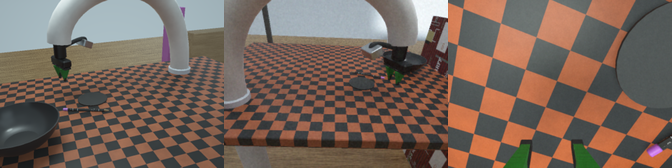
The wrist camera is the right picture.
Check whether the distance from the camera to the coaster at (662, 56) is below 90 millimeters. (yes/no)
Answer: no
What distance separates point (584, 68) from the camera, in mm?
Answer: 159 millimeters
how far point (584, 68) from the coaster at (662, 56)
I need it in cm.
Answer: 6.6 centimeters
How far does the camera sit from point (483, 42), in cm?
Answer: 14.6 centimeters
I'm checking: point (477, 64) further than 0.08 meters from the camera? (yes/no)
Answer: yes
